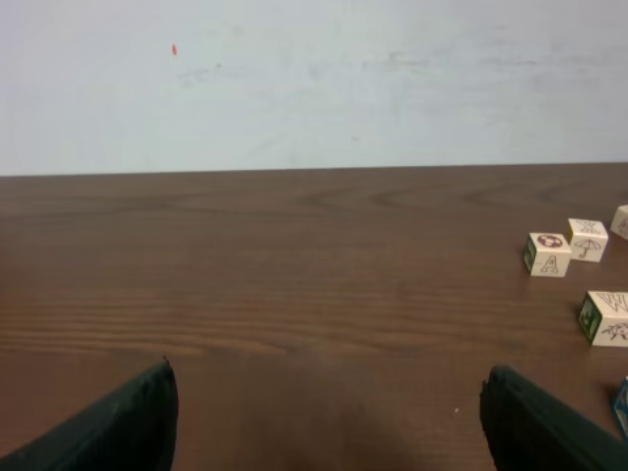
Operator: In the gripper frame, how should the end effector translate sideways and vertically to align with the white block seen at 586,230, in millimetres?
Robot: right by 239 millimetres, down by 96 millimetres
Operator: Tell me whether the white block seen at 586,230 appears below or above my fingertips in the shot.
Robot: above
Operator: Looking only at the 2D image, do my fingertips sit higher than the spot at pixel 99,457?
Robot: yes
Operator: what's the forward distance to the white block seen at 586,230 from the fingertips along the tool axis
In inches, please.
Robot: 11.2 inches
